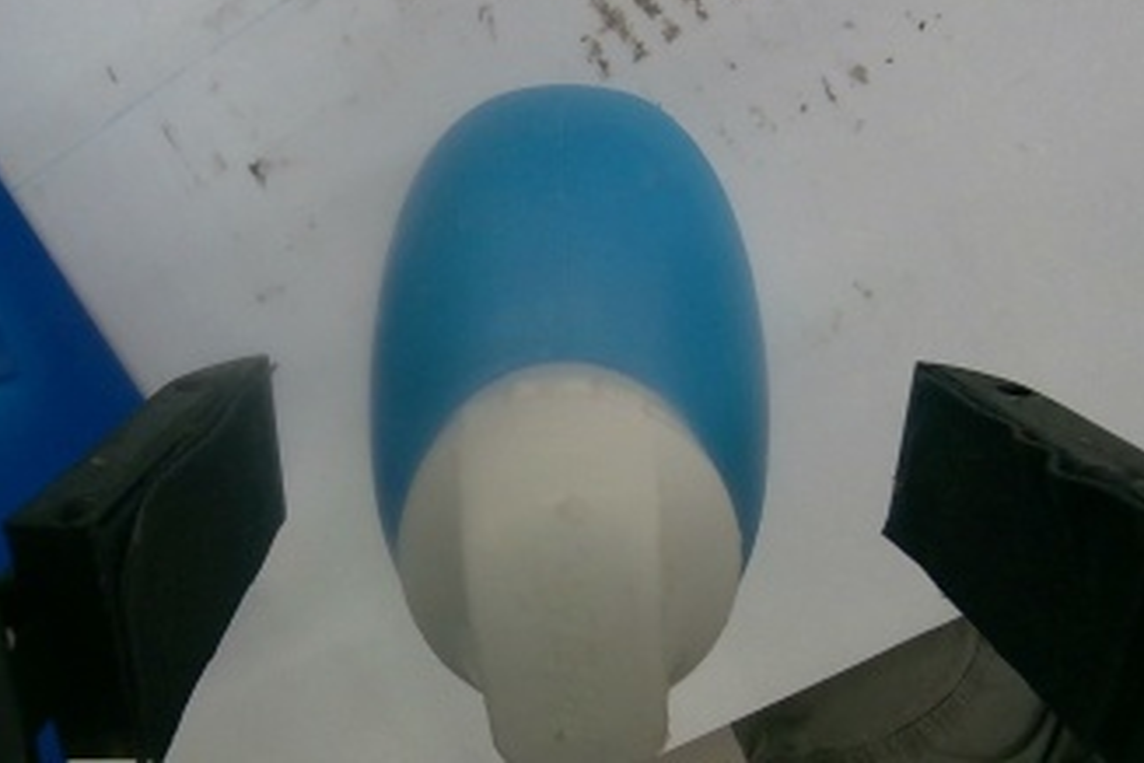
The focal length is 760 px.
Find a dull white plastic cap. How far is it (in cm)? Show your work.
Location: (572, 561)
Edge pixels: (469, 400), (667, 701)
Size in pixels = √((667 - 469)² + (701 - 400)²) = 360 px
True size ≈ 3.2 cm
Distance from the camera = focal length · true size / size in pixels = 760 · 3.2 / 360 = 6.8 cm
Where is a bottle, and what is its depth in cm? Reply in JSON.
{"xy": [572, 355], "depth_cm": 8.0}
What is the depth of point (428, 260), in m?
0.095
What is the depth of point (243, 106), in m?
0.251
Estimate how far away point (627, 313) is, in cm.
8.5
